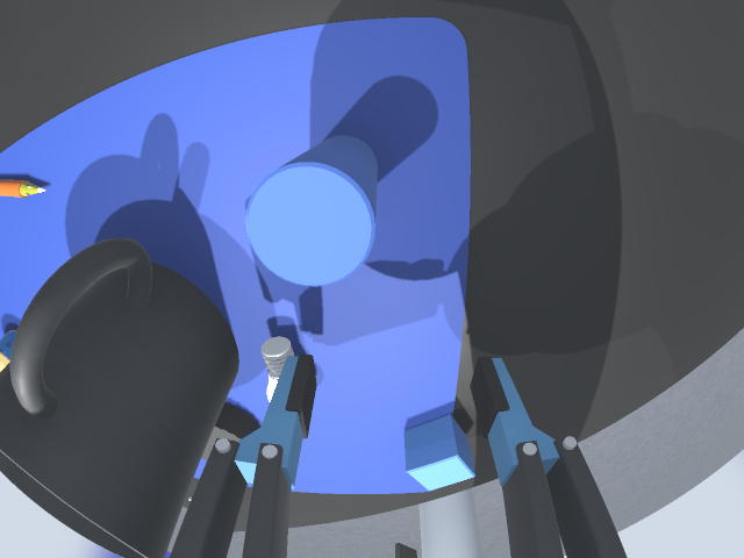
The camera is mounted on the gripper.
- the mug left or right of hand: left
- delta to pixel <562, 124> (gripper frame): 6.2 cm right, 9.5 cm up, 2.6 cm forward
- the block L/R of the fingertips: right
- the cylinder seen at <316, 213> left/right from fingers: 1.9 cm left
